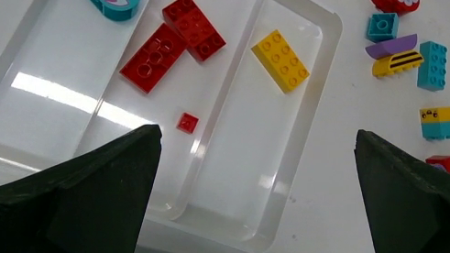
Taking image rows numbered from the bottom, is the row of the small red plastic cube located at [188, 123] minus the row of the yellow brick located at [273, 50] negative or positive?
Negative.
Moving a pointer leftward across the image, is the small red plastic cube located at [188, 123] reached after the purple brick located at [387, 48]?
Yes.
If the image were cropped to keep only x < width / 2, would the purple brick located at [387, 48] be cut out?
Yes.
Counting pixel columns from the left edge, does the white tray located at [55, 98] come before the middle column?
Yes.
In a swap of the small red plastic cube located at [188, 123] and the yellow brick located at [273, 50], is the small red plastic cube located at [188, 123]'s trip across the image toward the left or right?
Right.
